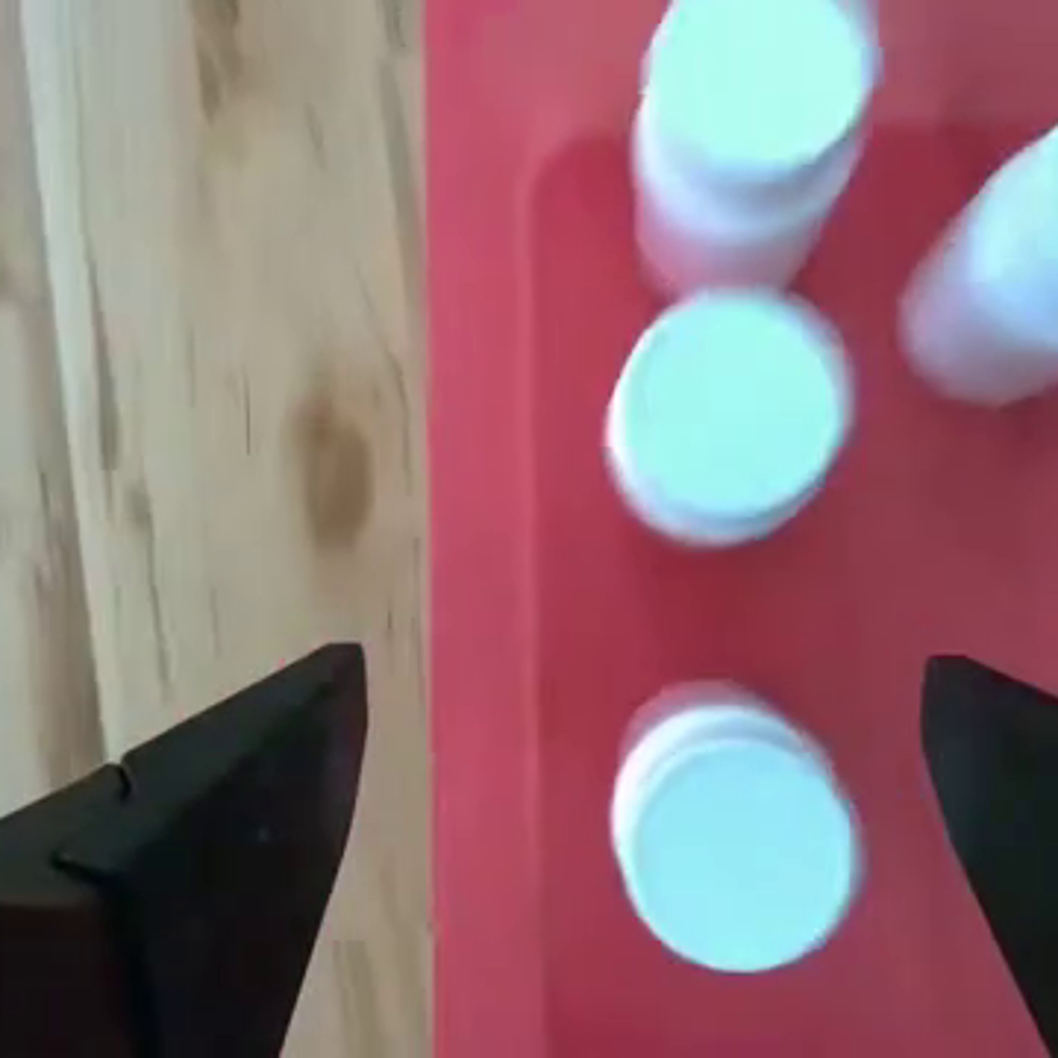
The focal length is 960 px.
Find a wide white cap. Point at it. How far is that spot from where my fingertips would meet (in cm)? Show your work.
Where the fingertips would meet: pixel (662, 703), depth ≈ 11.0 cm
Wide white cap: pixel (759, 63), depth ≈ 14.9 cm
Ahead = object depth - fingertip depth = 14.9 - 11.0 = 3.9 cm
Right of the fingertips ≈ 1.9 cm
Down from the fingertips ≈ -9.4 cm
Straight-line distance = sqrt(ahead^2 + right^2 + down^2) = sqrt(3.9^2 + 1.9^2 + (-9.4)^2) = 10.4 cm
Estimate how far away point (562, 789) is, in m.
0.217
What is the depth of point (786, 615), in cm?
21.5
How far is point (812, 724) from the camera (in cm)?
21.3
